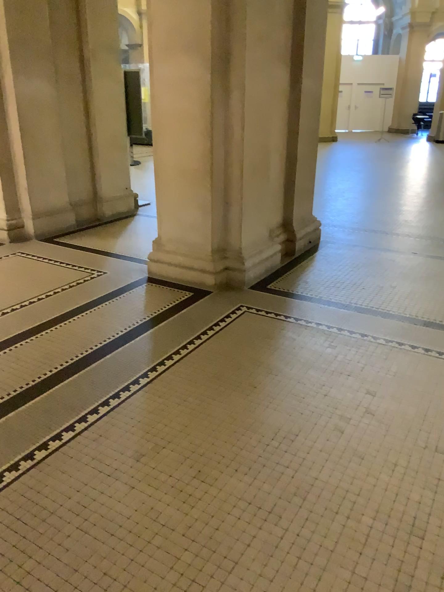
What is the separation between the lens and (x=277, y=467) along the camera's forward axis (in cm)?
212

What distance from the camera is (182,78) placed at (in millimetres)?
3725

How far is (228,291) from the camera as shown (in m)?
4.02

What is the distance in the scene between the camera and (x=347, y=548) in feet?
5.70

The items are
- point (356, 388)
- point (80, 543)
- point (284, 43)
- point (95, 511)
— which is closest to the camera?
point (80, 543)

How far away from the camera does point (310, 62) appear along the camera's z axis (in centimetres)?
456

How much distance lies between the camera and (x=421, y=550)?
5.69 ft

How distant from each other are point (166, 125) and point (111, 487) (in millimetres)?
2865

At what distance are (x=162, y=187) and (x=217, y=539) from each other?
303cm

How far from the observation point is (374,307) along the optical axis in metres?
3.73

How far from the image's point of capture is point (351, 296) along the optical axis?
394 cm

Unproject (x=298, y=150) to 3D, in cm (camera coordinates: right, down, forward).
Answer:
(71, -128, 452)

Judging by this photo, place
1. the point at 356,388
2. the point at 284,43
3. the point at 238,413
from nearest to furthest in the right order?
the point at 238,413
the point at 356,388
the point at 284,43

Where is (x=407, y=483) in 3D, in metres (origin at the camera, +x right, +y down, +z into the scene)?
(0.77, 0.80, 2.04)

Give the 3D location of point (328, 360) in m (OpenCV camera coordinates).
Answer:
(0.65, 0.43, 2.98)

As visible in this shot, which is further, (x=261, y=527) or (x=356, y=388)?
(x=356, y=388)

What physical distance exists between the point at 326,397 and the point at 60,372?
4.94 feet

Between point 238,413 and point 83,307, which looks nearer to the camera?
point 238,413

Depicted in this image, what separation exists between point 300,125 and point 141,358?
2751mm

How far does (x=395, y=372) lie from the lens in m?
2.85

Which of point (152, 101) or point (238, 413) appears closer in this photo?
point (238, 413)

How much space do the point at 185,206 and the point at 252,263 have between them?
2.53 feet

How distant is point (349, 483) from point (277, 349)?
46.3 inches
